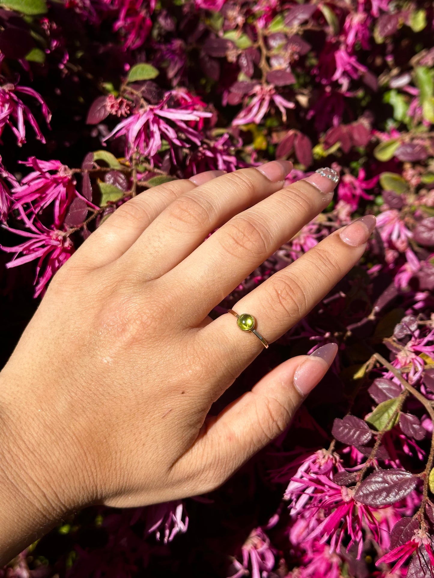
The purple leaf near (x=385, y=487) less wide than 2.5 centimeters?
Yes
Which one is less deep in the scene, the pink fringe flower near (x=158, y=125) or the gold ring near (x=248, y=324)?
The gold ring
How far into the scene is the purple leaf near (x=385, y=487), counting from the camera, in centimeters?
19.6 centimeters
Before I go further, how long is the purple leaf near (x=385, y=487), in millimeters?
24 millimeters
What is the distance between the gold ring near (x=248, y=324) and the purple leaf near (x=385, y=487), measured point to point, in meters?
0.076 meters
